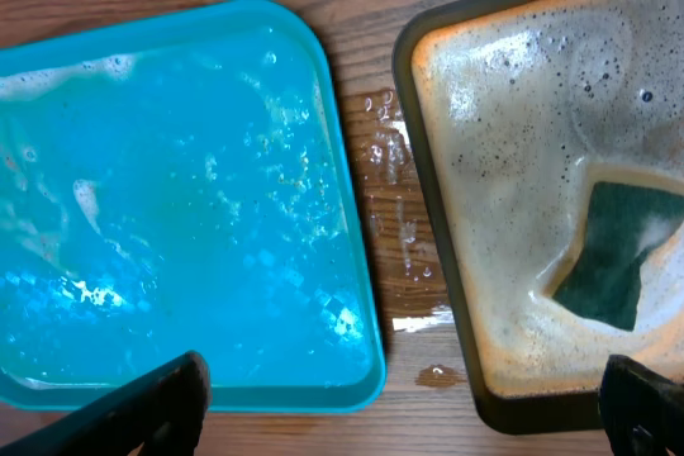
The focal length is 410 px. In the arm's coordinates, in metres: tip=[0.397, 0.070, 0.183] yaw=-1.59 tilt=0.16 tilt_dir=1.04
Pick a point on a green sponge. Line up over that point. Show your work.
Green sponge: at (621, 255)
Going straight down, the gripper lands at: (443, 186)
Offset right in the picture ~ 0.105 m
Offset up in the picture ~ -0.031 m
Picture right, in the arm's axes = (cos(yaw), sin(yaw)) = (cos(-1.59), sin(-1.59)) = (-0.019, -1.000)
Picture up, in the arm's axes = (-sin(yaw), cos(yaw)) = (1.000, -0.019)
Move = offset right * picture right + offset up * picture up = 0.105 * (-0.019, -1.000) + (-0.031) * (1.000, -0.019) = (-0.033, -0.104) m
New position = tip + move = (0.397, 0.070) + (-0.033, -0.104) = (0.364, -0.034) m
Distance to move = sqrt((-0.033)**2 + (-0.104)**2) = 0.109 m
Lined up already (within 0.02 m)? 0.109 >= 0.02, so no
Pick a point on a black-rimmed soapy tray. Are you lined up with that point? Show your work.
Black-rimmed soapy tray: at (436, 215)
Going straight down, the gripper lands at: (443, 186)
Offset right in the picture ~ -0.004 m
Offset up in the picture ~ -0.019 m
Picture right, in the arm's axes = (cos(yaw), sin(yaw)) = (cos(-1.59), sin(-1.59)) = (-0.019, -1.000)
Picture up, in the arm's axes = (-sin(yaw), cos(yaw)) = (1.000, -0.019)
Move = offset right * picture right + offset up * picture up = -0.004 * (-0.019, -1.000) + (-0.019) * (1.000, -0.019) = (-0.019, 0.004) m
New position = tip + move = (0.397, 0.070) + (-0.019, 0.004) = (0.378, 0.074) m
Distance to move = sqrt((-0.019)**2 + 0.004**2) = 0.019 m
Lined up (within 0.02 m)? 0.019 < 0.02, so yes
